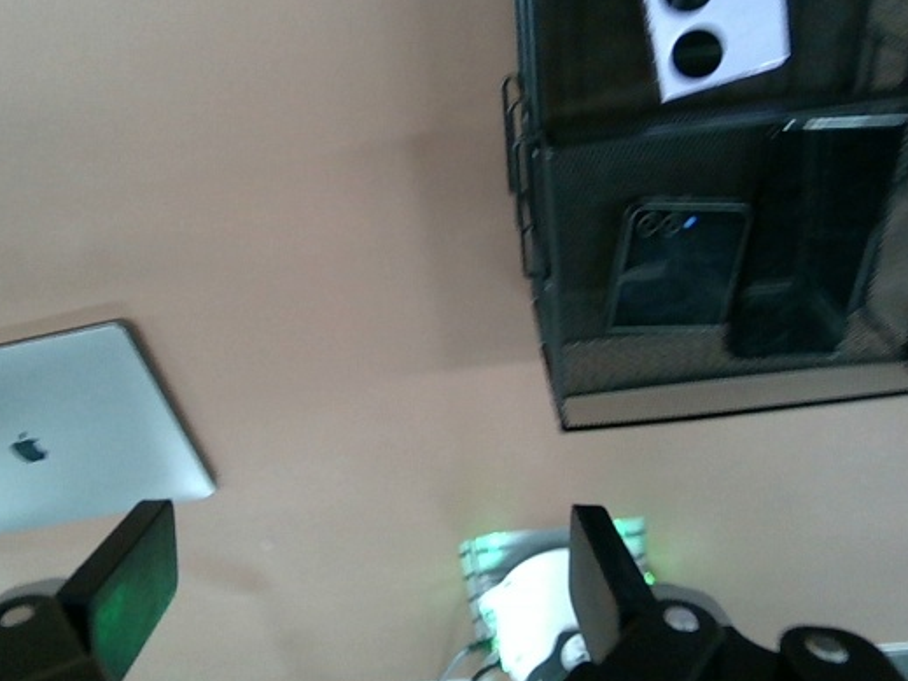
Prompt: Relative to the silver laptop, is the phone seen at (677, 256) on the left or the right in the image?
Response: Right

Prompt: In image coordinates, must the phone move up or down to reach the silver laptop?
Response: Down

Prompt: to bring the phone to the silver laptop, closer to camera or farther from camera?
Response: Farther

